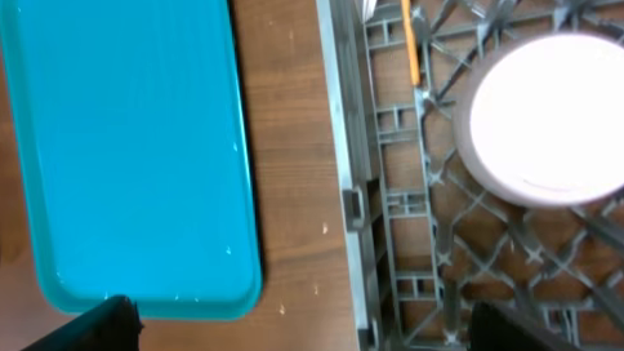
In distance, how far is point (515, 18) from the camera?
0.31 metres

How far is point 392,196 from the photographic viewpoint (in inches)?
14.15

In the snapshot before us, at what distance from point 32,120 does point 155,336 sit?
0.30m

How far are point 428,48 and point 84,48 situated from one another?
37.4 centimetres

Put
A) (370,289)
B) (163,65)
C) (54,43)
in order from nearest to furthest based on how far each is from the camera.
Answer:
(370,289) < (163,65) < (54,43)

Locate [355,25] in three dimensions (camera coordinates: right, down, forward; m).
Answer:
(0.033, -0.114, 0.316)

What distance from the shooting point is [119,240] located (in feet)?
1.55

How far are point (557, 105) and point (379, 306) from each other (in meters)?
0.18

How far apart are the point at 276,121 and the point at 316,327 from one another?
201 millimetres

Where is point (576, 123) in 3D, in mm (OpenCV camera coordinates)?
(149, -30, 237)

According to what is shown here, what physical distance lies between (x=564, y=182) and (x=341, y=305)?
22.6 centimetres

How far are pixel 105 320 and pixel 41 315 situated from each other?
22.36 inches

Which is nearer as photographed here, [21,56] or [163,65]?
[163,65]

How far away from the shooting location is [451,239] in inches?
13.71

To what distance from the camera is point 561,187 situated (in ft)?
0.80

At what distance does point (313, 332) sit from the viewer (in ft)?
1.34

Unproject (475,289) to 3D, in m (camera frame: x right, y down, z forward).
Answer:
(0.133, 0.093, 0.346)

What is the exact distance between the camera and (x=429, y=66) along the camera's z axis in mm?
338

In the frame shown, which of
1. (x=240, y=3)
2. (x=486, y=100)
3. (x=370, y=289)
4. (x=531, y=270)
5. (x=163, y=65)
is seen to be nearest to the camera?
(x=486, y=100)

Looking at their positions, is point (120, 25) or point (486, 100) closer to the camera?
point (486, 100)

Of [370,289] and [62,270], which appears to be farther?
[62,270]

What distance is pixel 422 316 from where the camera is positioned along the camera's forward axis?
35.9 cm

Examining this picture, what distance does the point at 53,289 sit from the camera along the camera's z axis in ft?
1.65
